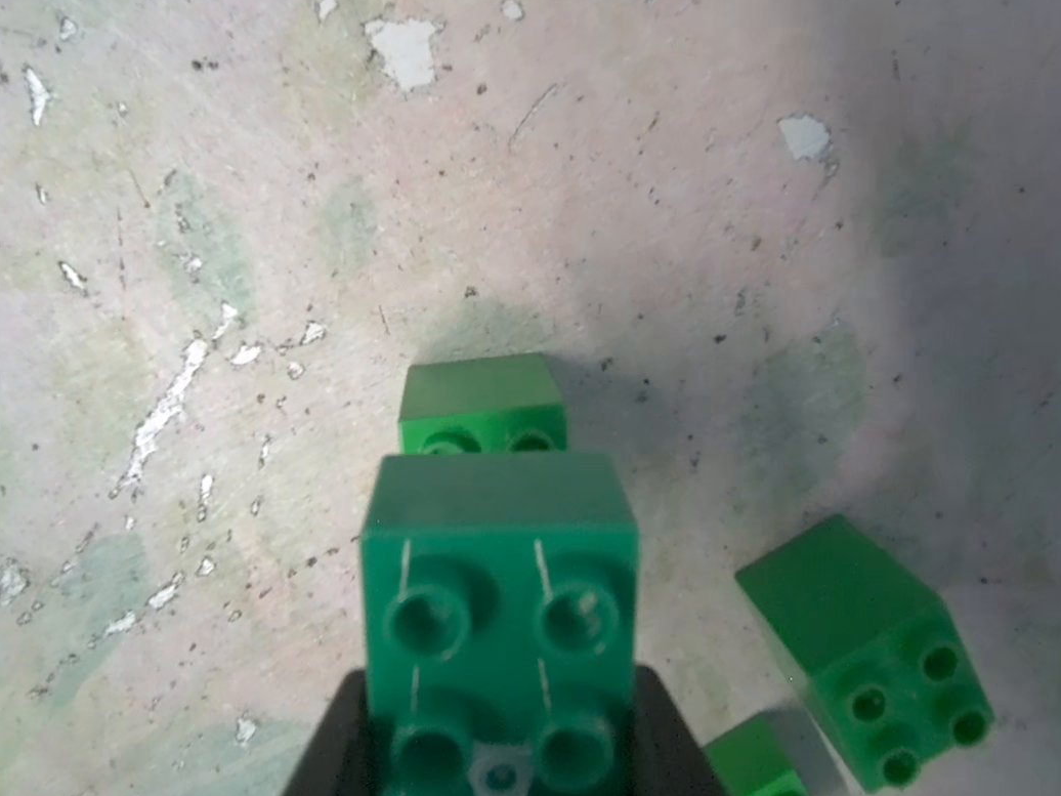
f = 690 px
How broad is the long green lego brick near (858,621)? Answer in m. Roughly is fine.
0.03 meters

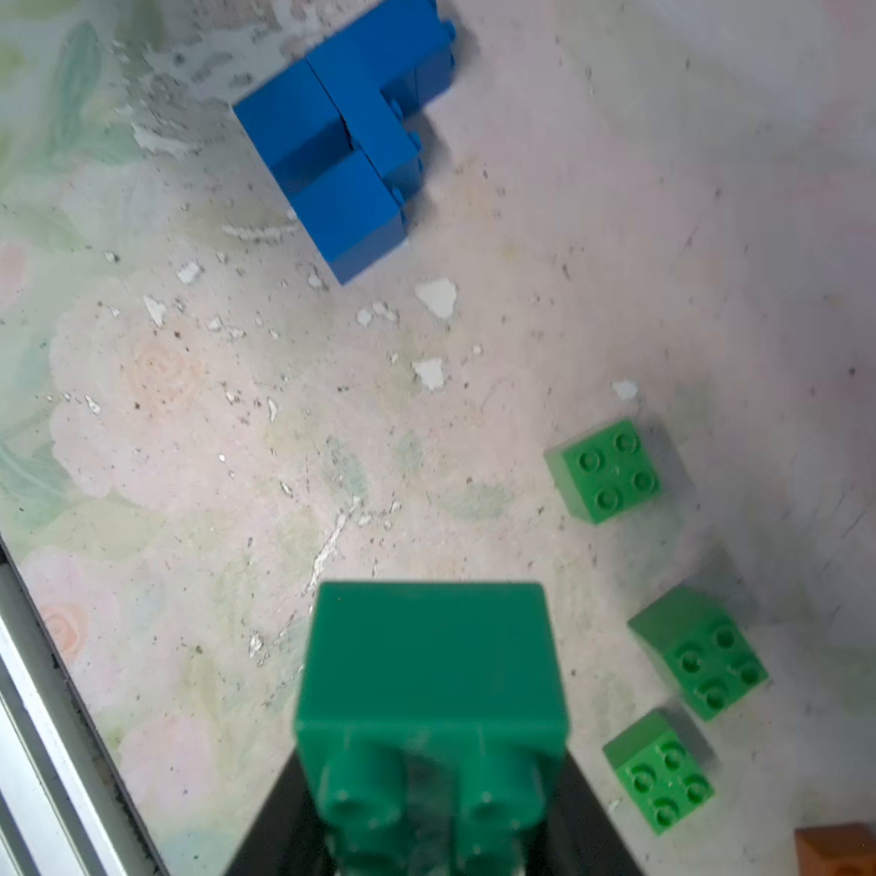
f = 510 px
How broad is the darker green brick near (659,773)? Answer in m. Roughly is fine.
0.03 meters

